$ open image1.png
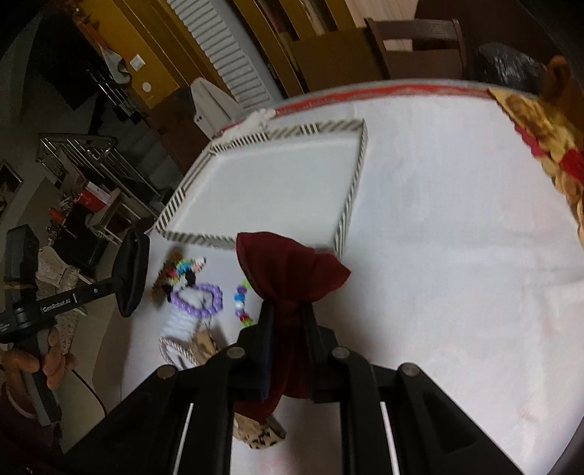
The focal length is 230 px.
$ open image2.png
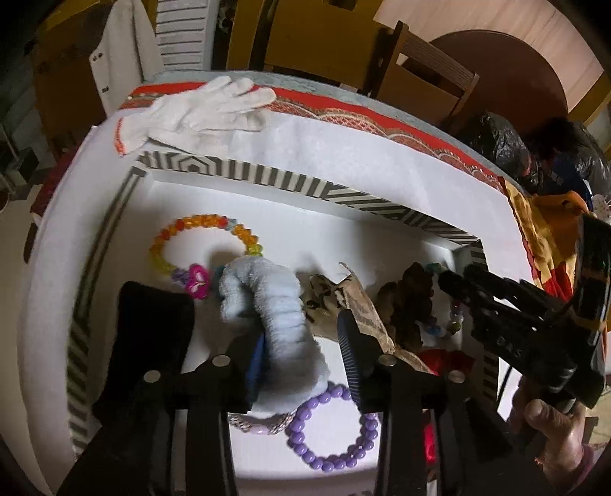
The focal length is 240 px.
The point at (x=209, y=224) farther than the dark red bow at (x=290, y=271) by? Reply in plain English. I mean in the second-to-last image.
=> The point at (x=209, y=224) sits 23 cm further back.
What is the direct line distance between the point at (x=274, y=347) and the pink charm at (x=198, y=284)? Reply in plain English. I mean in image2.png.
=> About 7 cm, straight-line.
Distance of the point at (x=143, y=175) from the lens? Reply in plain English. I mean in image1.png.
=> About 208 cm from the camera.
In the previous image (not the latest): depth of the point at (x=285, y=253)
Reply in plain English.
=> 13 cm or so.
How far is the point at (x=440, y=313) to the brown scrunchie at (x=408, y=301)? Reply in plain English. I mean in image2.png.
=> Close to 6 cm.
